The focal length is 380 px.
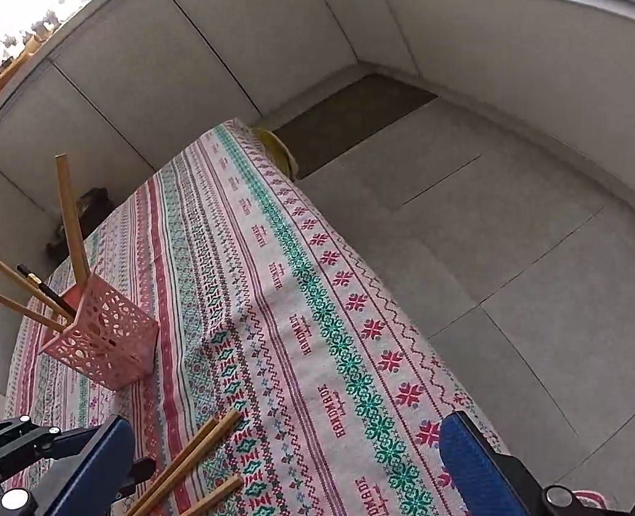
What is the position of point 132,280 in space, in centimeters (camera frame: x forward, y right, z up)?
(47.7, -25.3, -2.5)

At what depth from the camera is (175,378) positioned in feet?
1.032

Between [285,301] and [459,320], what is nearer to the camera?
[285,301]

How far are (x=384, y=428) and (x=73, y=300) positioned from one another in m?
0.328

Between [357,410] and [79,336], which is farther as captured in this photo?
[79,336]

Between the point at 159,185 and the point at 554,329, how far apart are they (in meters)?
0.696

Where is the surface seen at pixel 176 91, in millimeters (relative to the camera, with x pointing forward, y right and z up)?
(1081, -436, 551)

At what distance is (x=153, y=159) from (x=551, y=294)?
3.940 feet

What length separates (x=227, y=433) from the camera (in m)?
0.255

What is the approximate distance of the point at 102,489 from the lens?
7.2cm

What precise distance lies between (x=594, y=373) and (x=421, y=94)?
915 mm

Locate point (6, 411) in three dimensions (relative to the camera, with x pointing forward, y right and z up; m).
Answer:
(0.440, -0.527, -0.240)

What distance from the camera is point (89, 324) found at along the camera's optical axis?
288 mm

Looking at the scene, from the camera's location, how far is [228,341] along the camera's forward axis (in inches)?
12.38

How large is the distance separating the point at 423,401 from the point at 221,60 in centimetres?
119.2

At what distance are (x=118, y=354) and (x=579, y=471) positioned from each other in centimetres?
56.5

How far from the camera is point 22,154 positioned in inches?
37.46

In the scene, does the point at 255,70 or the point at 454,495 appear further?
the point at 255,70

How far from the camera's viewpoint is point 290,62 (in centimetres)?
116.6

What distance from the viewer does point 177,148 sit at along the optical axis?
1.194m

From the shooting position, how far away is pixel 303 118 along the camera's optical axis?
128.5cm

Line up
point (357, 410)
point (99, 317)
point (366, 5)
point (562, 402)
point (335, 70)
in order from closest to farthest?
point (357, 410) < point (99, 317) < point (562, 402) < point (366, 5) < point (335, 70)

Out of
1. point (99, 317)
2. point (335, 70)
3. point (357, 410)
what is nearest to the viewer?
point (357, 410)
